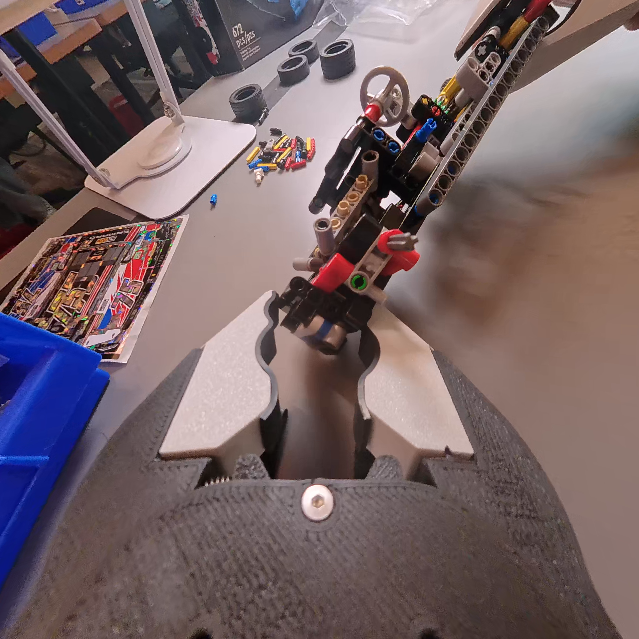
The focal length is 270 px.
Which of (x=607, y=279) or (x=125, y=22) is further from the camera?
(x=125, y=22)

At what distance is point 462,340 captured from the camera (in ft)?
0.507

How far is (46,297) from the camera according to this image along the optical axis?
0.273 metres

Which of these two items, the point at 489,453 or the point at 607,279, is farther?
the point at 607,279

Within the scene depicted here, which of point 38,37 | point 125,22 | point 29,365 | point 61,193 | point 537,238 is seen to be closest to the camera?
point 537,238

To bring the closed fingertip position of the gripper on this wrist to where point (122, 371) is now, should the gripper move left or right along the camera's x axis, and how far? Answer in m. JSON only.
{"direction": "left", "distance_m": 0.150}

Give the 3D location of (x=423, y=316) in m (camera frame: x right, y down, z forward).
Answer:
(0.065, -0.002, 0.167)

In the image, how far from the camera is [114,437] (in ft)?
0.213

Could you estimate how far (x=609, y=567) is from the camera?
10.2cm

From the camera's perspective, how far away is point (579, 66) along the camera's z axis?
0.237 metres

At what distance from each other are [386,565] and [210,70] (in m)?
0.630

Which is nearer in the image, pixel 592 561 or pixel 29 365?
pixel 592 561

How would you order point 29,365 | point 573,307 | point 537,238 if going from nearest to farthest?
point 573,307 → point 537,238 → point 29,365

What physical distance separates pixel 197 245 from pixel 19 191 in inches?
75.14

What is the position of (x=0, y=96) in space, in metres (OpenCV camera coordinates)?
(-1.110, -0.776, 0.933)

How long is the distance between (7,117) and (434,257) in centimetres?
168.0

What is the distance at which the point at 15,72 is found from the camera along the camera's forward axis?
0.216m

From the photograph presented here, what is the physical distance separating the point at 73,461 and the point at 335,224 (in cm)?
22.7

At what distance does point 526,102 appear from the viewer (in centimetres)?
23.3

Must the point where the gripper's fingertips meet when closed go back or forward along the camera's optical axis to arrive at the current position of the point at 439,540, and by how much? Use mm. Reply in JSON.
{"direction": "back", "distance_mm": 107}

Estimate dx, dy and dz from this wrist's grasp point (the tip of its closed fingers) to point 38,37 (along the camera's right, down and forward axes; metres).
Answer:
(-1.051, -1.042, 0.850)

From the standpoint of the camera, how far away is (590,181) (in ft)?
0.596

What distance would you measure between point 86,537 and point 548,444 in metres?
0.166

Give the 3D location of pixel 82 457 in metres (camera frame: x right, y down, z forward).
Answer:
(-0.158, 0.092, 0.178)

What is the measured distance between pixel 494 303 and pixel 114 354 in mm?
273

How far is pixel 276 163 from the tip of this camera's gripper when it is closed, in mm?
196

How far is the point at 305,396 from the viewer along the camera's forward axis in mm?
162
